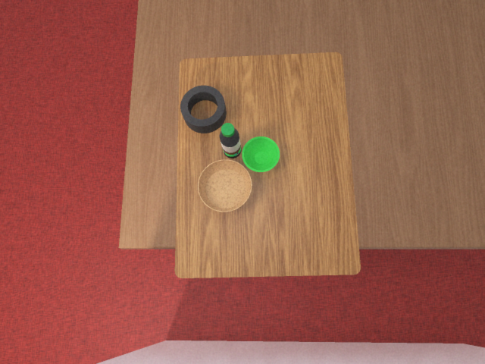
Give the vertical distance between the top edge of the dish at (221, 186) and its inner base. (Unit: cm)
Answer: 3 cm
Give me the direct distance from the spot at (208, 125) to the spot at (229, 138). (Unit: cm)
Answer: 11 cm
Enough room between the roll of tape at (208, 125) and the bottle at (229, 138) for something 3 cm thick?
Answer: yes
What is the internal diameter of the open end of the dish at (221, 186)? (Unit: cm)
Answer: 13 cm
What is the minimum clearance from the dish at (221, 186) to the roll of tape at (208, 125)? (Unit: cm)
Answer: 9 cm
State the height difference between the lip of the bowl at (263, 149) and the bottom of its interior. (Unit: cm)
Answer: 3 cm
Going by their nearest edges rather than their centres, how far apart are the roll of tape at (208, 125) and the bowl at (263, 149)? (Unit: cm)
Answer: 9 cm
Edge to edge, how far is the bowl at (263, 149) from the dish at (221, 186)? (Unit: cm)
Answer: 1 cm
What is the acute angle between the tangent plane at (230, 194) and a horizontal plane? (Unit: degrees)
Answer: 0 deg
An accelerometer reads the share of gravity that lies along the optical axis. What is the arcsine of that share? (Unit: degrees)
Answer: 74 deg
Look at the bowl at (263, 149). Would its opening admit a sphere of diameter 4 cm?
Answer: yes
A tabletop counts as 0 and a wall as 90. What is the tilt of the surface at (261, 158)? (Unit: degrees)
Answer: 0 deg
